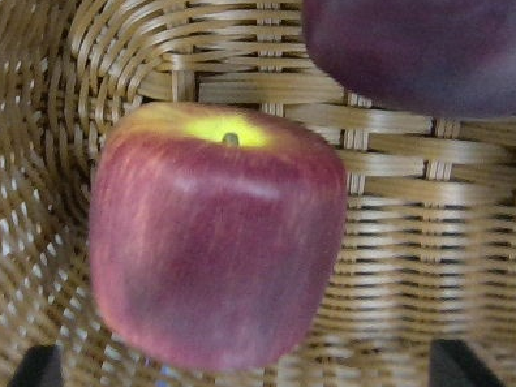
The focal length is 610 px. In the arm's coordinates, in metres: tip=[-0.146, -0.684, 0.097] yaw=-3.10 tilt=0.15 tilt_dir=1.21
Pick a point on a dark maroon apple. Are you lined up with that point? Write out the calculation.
Dark maroon apple: pixel (218, 200)
Where the gripper would land: (241, 349)
Error right in the picture: about -0.006 m
Error up in the picture: about 0.043 m
Picture right, in the arm's axes = (cos(yaw), sin(yaw)) = (cos(-3.10), sin(-3.10)) = (-0.999, -0.042)
Picture up, in the arm's axes = (-sin(yaw), cos(yaw)) = (0.042, -0.999)
Move = error right * picture right + error up * picture up = -0.006 * (-0.999, -0.042) + 0.043 * (0.042, -0.999) = (0.008, -0.043) m
Target = tip + move = (-0.146, -0.684) + (0.008, -0.043) = (-0.138, -0.727) m
Distance to move = sqrt(0.008^2 + (-0.043)^2) = 0.044 m
Lined up (within 0.02 m)? 0.044 >= 0.02, so no
